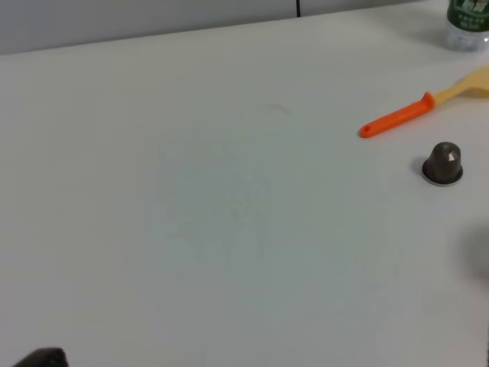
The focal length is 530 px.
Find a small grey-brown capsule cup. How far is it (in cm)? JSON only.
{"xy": [442, 169], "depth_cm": 47.3}
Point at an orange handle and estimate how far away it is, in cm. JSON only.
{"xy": [420, 108], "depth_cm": 53.2}
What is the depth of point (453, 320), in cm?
40.1
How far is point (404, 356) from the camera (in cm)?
38.4
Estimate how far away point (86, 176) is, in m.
0.522
